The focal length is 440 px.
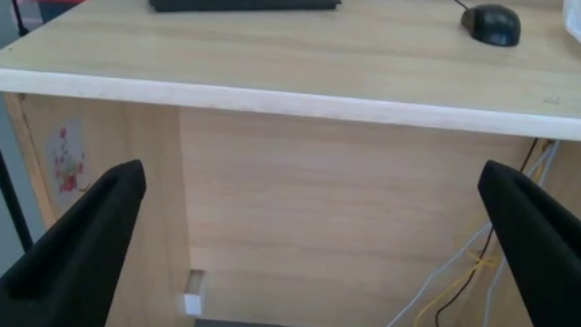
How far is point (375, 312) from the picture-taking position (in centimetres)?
122.2

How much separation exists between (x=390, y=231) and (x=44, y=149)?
80.4 centimetres

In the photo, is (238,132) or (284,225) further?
(284,225)

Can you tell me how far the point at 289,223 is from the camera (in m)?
1.04

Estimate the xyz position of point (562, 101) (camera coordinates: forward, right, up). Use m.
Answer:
(0.378, 0.229, 0.052)

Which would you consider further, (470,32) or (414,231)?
(414,231)

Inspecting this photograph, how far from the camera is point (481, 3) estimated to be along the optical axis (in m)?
0.66

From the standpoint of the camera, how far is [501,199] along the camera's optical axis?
124 mm

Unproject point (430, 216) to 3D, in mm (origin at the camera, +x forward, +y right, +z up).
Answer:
(1017, 324, -125)

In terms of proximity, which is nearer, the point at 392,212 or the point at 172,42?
the point at 172,42

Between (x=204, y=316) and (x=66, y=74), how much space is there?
105.1 centimetres

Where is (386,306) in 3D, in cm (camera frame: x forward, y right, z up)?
(120.0, 26.6, -39.6)

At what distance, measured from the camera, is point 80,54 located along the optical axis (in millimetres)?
374

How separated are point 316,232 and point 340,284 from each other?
199mm

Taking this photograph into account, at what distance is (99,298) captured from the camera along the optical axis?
97 mm

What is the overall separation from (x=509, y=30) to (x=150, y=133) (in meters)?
0.53

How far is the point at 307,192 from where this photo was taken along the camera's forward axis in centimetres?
99.1

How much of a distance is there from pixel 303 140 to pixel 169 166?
0.27m

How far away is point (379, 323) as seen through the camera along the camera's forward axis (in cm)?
124.4

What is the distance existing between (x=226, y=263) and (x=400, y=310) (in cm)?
50.1

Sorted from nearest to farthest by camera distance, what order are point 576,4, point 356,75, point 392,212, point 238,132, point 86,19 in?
point 356,75
point 86,19
point 576,4
point 238,132
point 392,212

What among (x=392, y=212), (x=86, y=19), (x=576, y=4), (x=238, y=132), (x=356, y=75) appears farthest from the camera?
(x=392, y=212)

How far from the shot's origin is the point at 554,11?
638mm
